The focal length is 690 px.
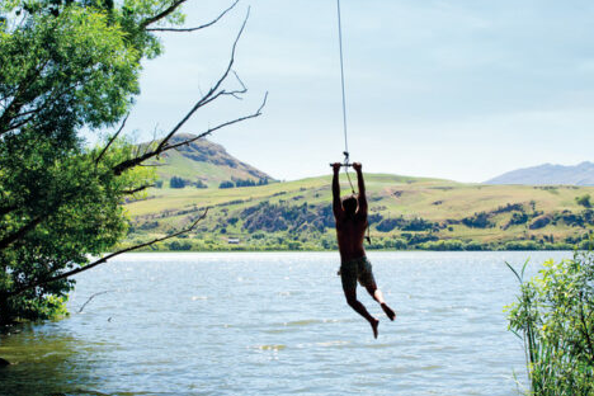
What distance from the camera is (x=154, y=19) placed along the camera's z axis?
72.1 ft

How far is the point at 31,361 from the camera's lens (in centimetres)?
2953

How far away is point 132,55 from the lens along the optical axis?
1878 cm

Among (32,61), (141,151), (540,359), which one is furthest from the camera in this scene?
(141,151)

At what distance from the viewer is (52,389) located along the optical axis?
23455mm

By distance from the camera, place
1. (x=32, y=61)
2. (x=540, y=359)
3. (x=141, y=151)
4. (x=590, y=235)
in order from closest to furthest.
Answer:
(x=590, y=235) → (x=540, y=359) → (x=32, y=61) → (x=141, y=151)

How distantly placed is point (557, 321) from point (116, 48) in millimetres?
13061

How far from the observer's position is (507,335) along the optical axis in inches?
1487

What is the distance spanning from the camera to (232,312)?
181 ft

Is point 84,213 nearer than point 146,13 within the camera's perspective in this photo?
Yes

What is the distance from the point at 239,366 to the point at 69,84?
622 inches

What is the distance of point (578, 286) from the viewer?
31.6 feet

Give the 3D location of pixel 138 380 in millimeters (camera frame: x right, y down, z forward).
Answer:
(-5934, 6883, 25788)

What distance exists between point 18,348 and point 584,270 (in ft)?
98.5

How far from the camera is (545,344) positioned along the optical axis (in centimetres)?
1152

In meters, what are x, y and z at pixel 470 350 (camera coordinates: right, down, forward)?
(8.00, 7.06, 31.22)

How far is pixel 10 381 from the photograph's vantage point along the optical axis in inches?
968

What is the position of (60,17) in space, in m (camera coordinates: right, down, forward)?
(-5.78, -4.40, 17.32)

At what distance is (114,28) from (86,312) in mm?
39416

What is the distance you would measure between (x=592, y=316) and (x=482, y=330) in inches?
1242

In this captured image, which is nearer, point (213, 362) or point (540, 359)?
point (540, 359)

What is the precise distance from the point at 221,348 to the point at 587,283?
27.0 meters

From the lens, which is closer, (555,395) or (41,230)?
(555,395)
